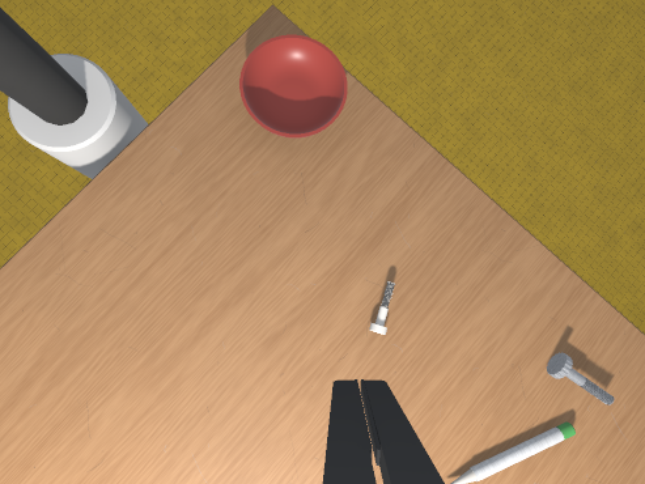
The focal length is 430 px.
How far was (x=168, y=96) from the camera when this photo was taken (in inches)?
52.51

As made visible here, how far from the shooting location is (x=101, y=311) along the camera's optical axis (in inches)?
14.78

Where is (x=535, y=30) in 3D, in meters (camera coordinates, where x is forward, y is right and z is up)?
(1.464, 0.732, 0.725)

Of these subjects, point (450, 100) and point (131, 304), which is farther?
point (450, 100)

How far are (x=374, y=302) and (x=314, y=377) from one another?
0.086 m

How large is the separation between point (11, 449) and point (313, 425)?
251 millimetres

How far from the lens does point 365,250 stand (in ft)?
1.315

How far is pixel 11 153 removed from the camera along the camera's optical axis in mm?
1275

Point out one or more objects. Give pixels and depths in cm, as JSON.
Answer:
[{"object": "bowl", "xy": [293, 85], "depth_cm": 41.0}, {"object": "bolt", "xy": [382, 311], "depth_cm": 38.4}, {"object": "marker", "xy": [516, 454], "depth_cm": 37.8}]

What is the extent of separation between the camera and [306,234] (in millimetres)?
398

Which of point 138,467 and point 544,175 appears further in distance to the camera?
point 544,175

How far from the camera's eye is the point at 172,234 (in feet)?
1.274

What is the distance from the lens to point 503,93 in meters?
1.427

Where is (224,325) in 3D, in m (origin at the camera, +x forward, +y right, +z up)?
(0.383, -0.087, -0.074)

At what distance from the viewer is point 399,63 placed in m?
1.409

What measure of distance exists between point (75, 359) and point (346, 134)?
314 mm

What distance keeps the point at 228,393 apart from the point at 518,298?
283mm

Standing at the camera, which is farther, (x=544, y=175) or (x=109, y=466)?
(x=544, y=175)
